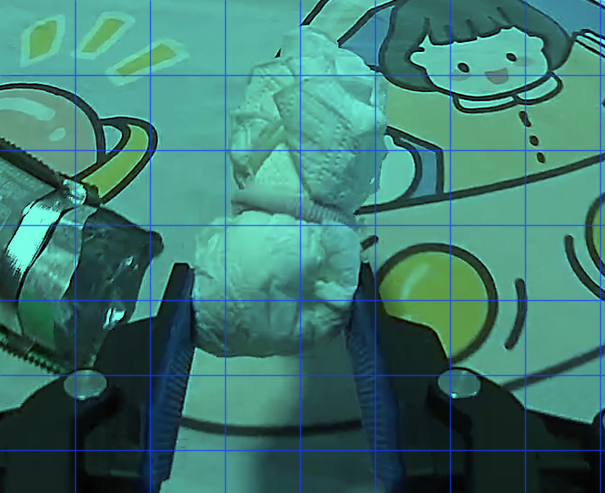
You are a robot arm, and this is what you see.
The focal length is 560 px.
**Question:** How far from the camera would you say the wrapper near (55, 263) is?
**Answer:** About 0.173 meters.

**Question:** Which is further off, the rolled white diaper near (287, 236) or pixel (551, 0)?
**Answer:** Pixel (551, 0), by depth.

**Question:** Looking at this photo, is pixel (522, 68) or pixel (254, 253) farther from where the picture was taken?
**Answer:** Pixel (522, 68), it's more distant.

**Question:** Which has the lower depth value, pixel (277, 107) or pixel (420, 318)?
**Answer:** The nearer one is pixel (277, 107).

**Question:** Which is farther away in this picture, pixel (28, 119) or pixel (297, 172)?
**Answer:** Pixel (28, 119) is the more distant one.

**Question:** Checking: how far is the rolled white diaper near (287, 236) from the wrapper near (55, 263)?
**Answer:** I get 0.102 meters.

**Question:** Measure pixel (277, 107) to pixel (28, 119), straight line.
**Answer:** Best guess: 0.184 meters.

